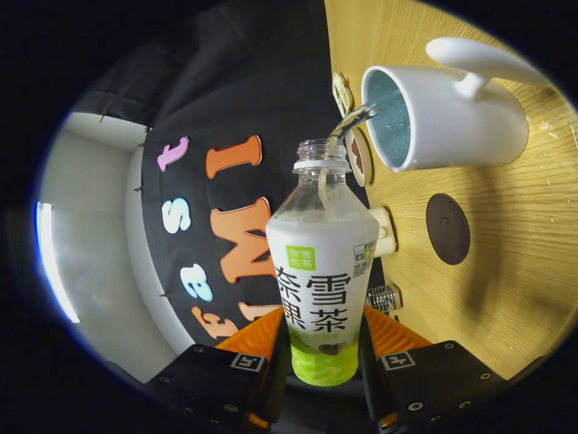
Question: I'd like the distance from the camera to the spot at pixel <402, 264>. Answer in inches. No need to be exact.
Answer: Roughly 14 inches.

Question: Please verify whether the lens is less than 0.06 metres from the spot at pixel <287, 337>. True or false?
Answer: False.

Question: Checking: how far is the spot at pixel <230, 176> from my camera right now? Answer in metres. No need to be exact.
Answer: Roughly 0.82 metres.

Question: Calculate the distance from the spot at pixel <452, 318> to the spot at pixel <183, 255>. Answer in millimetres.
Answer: Roughly 1108 millimetres.

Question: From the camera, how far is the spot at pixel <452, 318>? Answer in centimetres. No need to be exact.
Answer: Roughly 15 centimetres.

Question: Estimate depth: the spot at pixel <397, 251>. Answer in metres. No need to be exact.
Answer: Roughly 0.37 metres.

